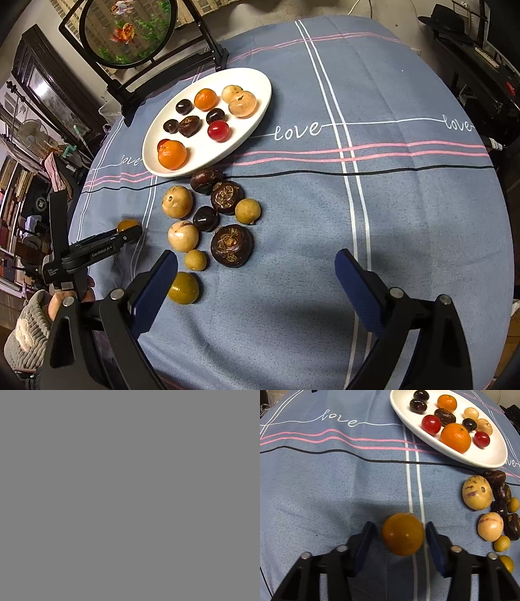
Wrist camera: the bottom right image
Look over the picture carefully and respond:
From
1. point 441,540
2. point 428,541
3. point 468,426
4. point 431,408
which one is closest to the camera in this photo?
point 441,540

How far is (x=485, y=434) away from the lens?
165 mm

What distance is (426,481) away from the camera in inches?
6.13

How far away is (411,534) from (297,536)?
0.384 feet

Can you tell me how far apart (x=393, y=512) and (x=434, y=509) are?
0.160 feet

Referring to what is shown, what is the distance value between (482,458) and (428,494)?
0.133m

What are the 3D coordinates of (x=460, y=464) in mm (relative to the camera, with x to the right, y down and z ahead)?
(106, -47, 170)

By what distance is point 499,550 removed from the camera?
0.118 metres

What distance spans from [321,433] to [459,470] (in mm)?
210

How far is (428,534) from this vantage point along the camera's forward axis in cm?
10.6

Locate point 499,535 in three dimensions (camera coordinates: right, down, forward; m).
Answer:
(0.139, 0.054, 0.116)

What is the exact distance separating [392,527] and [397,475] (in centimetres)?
7.2

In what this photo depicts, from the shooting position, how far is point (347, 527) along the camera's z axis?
12.0cm

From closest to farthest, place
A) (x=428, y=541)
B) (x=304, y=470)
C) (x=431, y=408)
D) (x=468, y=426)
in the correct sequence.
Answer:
(x=428, y=541)
(x=304, y=470)
(x=468, y=426)
(x=431, y=408)

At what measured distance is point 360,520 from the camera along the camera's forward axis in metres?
0.126

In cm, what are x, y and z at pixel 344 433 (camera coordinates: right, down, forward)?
(-6.7, -8.8, 16.0)

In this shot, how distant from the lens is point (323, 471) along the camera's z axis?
0.136 meters

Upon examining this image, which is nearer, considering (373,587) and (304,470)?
(373,587)

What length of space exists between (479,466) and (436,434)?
82mm

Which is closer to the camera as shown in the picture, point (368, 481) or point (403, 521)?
point (403, 521)

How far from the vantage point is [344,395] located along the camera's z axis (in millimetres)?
202

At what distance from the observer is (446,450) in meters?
0.133

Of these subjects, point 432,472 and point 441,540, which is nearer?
point 441,540
